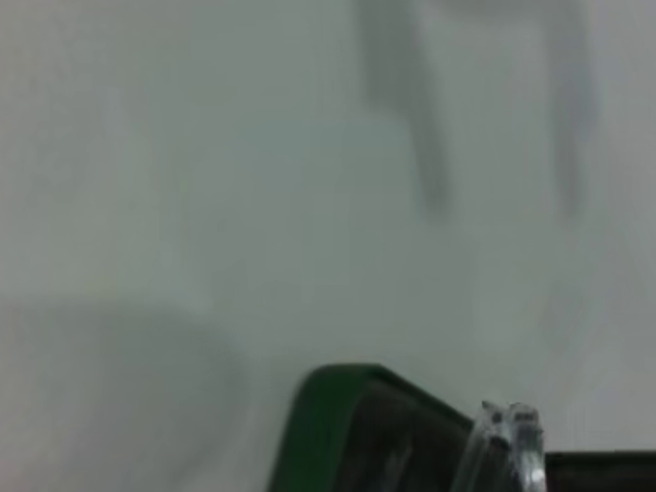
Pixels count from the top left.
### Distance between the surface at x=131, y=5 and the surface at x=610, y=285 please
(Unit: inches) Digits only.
7.2

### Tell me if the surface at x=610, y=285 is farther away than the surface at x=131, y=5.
Yep

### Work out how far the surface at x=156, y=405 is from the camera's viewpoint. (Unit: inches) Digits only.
7.3

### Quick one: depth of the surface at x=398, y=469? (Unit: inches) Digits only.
8.0

